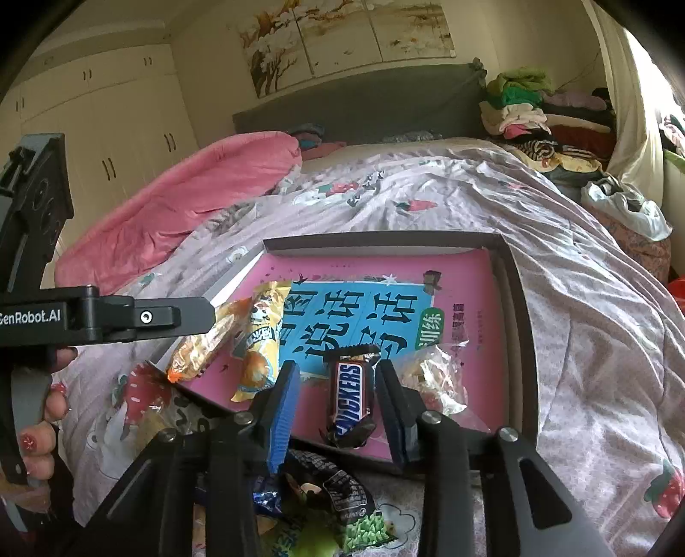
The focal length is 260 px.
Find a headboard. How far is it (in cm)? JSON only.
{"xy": [367, 107], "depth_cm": 160.9}
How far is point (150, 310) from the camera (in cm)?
9.7
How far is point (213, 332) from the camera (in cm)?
20.6
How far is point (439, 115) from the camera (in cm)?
146.4
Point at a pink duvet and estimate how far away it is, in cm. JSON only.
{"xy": [236, 169], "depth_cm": 77.1}
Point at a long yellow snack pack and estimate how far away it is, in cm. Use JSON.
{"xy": [260, 368], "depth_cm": 17.5}
